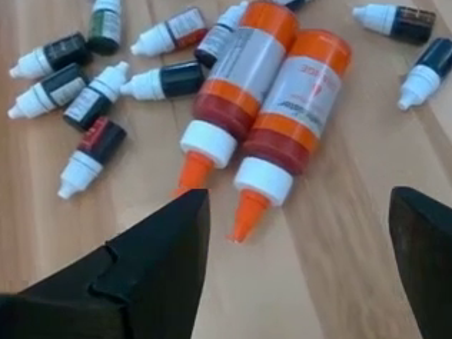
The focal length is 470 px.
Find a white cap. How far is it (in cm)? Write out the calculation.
Position in the image: (262, 178)
Endpoints: (240, 169), (289, 192)
Size in the image = √((289 - 240)² + (192 - 169)²) = 54 px
Actual size ≈ 2.7 cm
Distance from the camera = focal length × actual size / size in the image = 470 × 2.7 / 54 = 23.5 cm
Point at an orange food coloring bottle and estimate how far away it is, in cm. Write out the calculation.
Position in the image: (283, 138)
Endpoints: (234, 240), (333, 34)
Size in the image = √((333 - 234)² + (240 - 34)²) = 229 px
Actual size ≈ 12.0 cm
Distance from the camera = focal length × actual size / size in the image = 470 × 12.0 / 229 = 24.6 cm
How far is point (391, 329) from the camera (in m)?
0.22
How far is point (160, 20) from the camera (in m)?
0.30
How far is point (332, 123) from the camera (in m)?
0.27
